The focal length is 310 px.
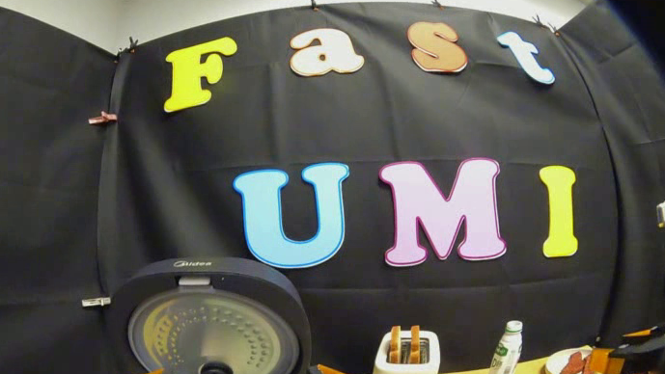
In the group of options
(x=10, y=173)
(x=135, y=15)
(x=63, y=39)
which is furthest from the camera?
(x=135, y=15)

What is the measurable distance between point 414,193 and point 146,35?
1.319m

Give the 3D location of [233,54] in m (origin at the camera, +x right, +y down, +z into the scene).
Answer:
(-0.315, -0.558, 0.987)

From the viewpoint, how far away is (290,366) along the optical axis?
30.9 cm

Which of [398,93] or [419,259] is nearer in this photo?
[419,259]

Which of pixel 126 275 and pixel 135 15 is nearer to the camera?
pixel 126 275

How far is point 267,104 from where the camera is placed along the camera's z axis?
918 millimetres

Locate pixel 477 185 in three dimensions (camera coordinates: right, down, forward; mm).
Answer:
(423, -19, 824)

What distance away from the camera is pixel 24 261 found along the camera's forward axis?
0.491m

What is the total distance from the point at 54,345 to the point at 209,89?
108.6cm

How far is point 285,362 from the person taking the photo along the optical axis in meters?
0.310

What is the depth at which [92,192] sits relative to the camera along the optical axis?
2.657 feet

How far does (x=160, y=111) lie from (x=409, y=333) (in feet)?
3.581

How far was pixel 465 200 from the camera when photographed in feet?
2.682

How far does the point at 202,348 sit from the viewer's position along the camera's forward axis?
303mm

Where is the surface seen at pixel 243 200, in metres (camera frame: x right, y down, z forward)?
(-0.251, 0.041, 0.849)

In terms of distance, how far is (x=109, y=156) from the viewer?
892 millimetres

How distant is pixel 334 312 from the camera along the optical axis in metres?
0.766

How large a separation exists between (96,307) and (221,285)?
84.4 centimetres

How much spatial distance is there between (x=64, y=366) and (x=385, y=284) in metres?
1.002

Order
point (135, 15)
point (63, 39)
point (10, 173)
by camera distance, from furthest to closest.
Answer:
1. point (135, 15)
2. point (63, 39)
3. point (10, 173)

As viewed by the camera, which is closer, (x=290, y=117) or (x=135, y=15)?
(x=290, y=117)

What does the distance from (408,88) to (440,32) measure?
33.7 centimetres
